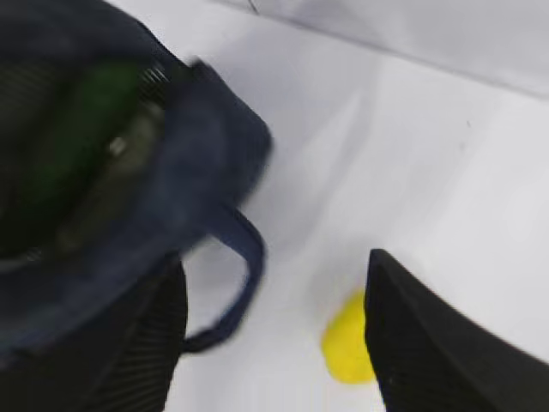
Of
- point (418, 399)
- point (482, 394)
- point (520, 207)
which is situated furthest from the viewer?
point (520, 207)

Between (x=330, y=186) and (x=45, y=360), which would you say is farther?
(x=330, y=186)

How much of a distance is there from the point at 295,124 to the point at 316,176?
0.049 metres

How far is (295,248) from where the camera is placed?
1.058 feet

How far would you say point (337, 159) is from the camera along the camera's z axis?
0.330 m

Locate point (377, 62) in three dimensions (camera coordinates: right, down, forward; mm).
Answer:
(80, -103, 338)

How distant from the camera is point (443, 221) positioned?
0.298 m

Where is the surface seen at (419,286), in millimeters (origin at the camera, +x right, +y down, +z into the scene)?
(32, 22, 96)

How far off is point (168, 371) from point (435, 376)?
2.49 inches

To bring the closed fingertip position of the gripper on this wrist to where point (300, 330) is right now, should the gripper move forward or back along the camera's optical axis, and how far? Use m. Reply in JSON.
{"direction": "forward", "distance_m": 0.190}

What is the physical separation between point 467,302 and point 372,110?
0.155 metres

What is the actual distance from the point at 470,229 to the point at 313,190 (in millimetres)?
114

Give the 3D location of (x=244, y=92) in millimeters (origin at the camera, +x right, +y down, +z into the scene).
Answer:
(-28, -87, 372)

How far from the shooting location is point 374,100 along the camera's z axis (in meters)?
0.332

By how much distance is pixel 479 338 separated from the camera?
0.249ft

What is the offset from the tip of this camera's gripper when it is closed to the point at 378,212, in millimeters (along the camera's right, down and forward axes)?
(77, -9, 191)

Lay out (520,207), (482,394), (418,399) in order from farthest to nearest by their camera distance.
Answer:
(520,207)
(418,399)
(482,394)

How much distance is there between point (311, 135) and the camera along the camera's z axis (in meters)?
0.340

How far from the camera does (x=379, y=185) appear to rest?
0.317 m

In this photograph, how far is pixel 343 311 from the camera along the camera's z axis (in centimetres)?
30.4

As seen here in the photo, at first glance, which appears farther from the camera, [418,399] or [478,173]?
[478,173]

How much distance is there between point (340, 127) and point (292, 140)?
4.0cm

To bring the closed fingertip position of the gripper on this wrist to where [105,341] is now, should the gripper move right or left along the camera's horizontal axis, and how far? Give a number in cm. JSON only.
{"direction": "left", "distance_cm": 2.9}

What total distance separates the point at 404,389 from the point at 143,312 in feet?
0.184

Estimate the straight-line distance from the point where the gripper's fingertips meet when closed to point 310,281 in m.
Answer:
0.200

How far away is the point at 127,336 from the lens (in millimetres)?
77

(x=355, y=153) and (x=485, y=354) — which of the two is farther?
(x=355, y=153)
